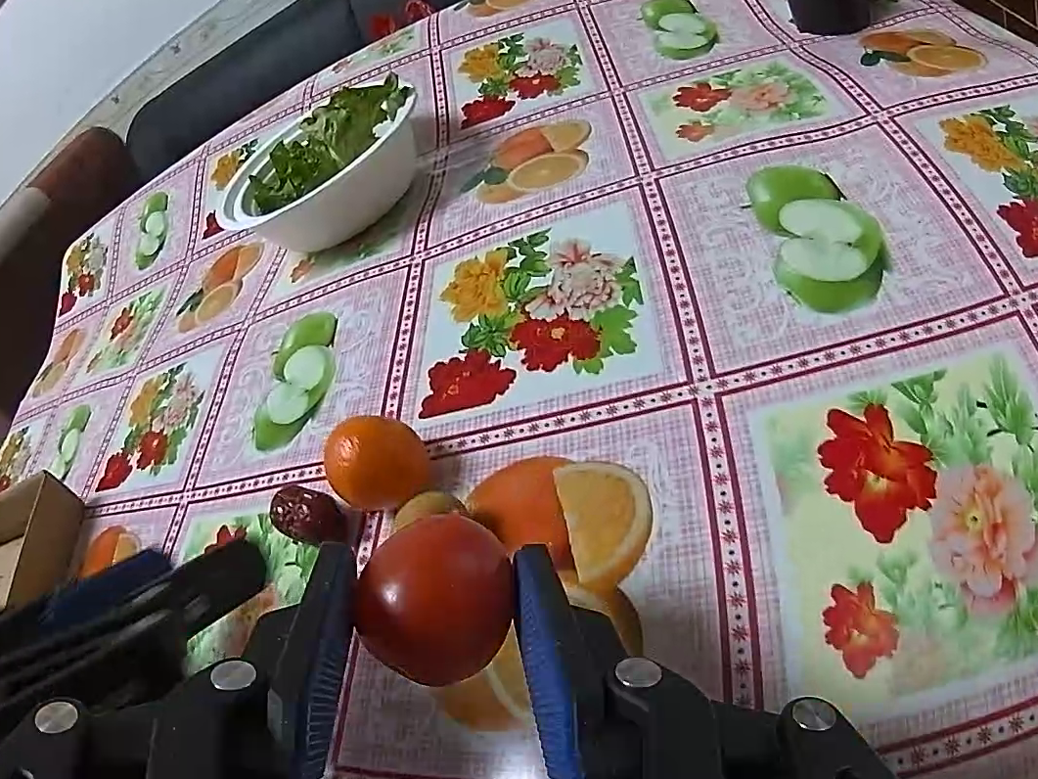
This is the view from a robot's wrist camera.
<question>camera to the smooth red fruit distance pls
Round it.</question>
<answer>4 inches.</answer>
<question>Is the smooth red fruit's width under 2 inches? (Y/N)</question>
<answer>Y.</answer>
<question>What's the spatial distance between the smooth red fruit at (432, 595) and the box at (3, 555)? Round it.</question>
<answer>16 inches.</answer>
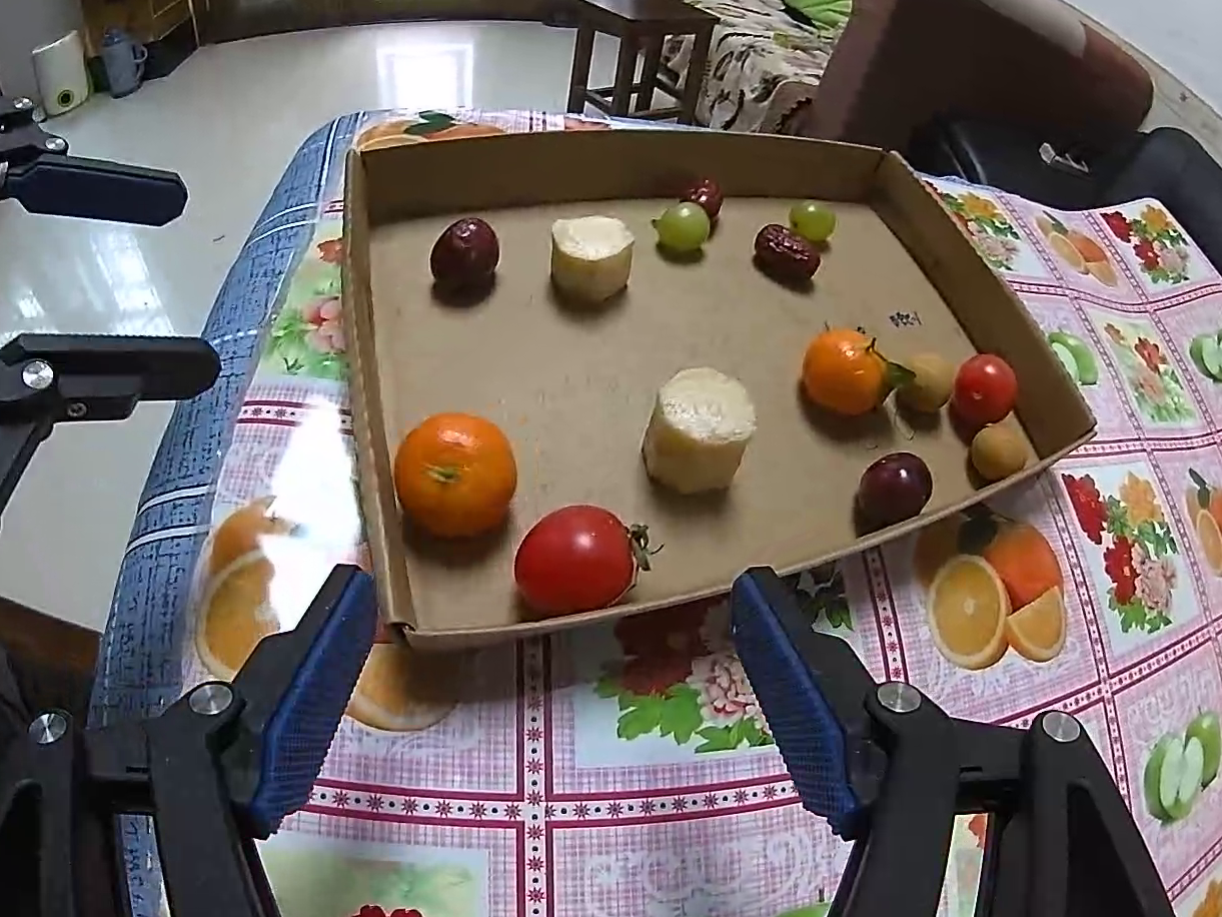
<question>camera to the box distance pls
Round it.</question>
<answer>9 inches.</answer>
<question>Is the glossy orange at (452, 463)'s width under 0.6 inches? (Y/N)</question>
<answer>N.</answer>
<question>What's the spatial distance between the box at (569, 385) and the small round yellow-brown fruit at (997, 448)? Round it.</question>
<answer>7 inches.</answer>
